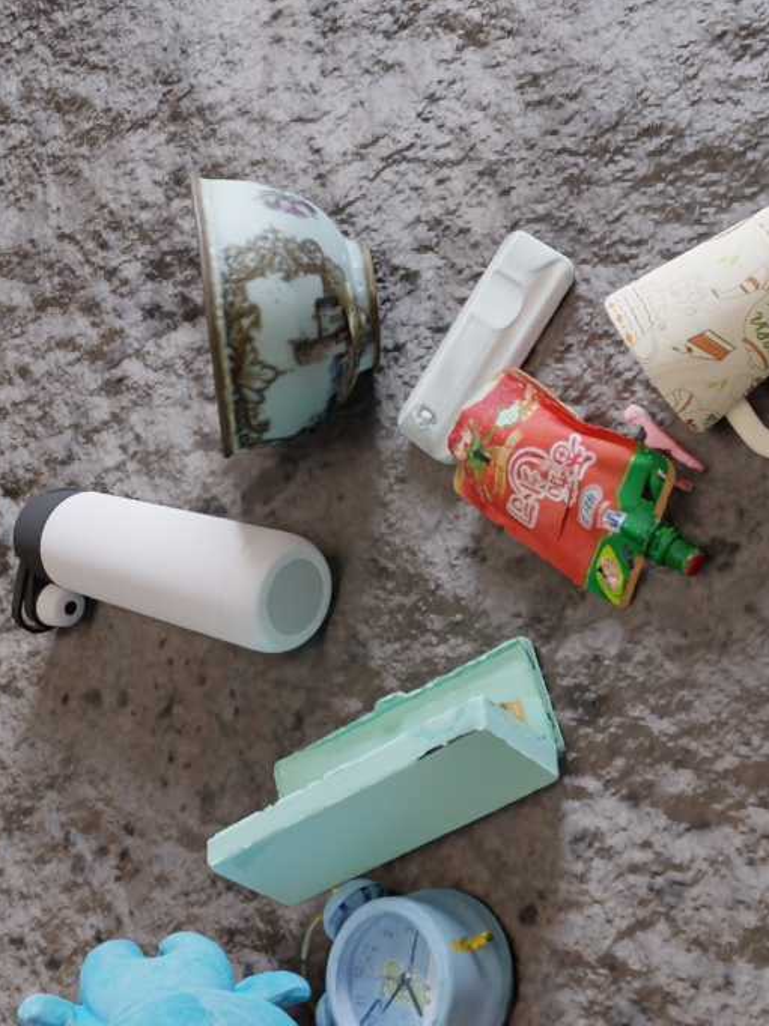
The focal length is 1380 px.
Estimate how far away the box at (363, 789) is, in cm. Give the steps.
Edge pixels: (208, 865), (550, 703)
Actual size across the view ≈ 20.1 cm
Size in pixels = √((550 - 208)² + (865 - 703)²) = 378 px
Depth = focal length × actual size / size in pixels = 1380 × 20.1 / 378 = 73.4 cm
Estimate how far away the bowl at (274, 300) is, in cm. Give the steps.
Edge pixels: (252, 181), (283, 440)
Actual size across the view ≈ 14.8 cm
Size in pixels = √((283 - 252)² + (440 - 181)²) = 261 px
Depth = focal length × actual size / size in pixels = 1380 × 14.8 / 261 = 78.3 cm
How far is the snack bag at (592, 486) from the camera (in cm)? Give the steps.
Edge pixels: (454, 421), (702, 565)
Actual size across the view ≈ 14.8 cm
Size in pixels = √((702 - 454)² + (565 - 421)²) = 287 px
Depth = focal length × actual size / size in pixels = 1380 × 14.8 / 287 = 71.2 cm
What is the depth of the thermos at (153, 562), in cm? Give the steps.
Edge pixels: (20, 512), (328, 610)
Actual size across the view ≈ 19.6 cm
Size in pixels = √((328 - 20)² + (610 - 512)²) = 323 px
Depth = focal length × actual size / size in pixels = 1380 × 19.6 / 323 = 83.7 cm
